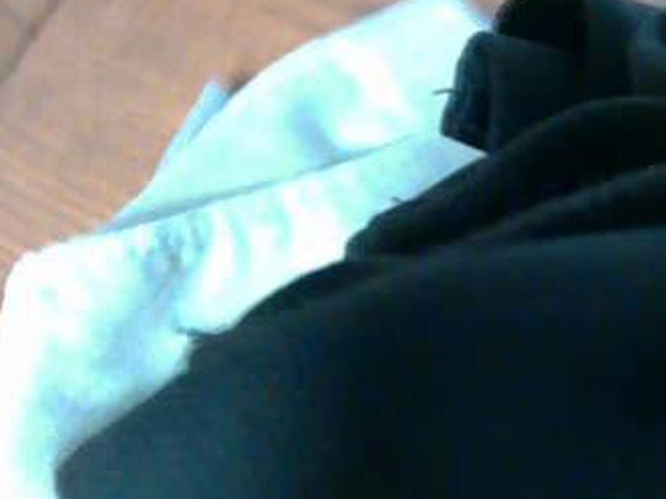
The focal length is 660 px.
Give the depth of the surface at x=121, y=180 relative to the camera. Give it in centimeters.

About 32.3 cm from the camera.

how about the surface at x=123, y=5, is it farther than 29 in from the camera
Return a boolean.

False

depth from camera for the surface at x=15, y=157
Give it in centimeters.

Maybe 34.2 cm.

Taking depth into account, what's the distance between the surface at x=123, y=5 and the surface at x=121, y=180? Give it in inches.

Approximately 3.8 in.

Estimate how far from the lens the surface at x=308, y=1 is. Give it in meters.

Somewhere near 0.332 m.

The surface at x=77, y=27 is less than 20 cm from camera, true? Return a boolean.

False

